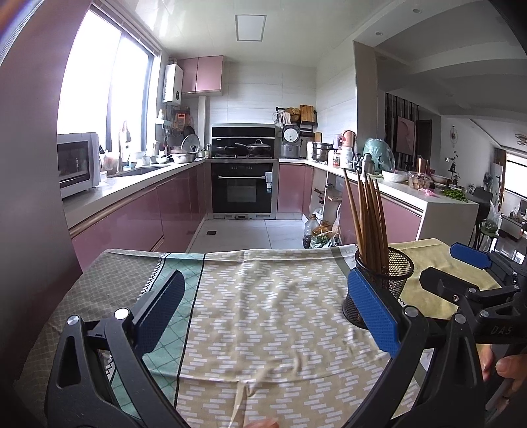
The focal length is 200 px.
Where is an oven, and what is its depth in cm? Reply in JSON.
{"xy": [242, 187], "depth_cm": 249.7}
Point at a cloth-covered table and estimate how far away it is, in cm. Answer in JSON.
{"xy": [138, 263], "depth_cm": 35.1}
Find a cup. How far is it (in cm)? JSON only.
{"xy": [394, 283], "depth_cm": 20.0}
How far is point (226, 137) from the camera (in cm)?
265.1
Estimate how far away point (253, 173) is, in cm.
244.7
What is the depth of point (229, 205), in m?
2.554
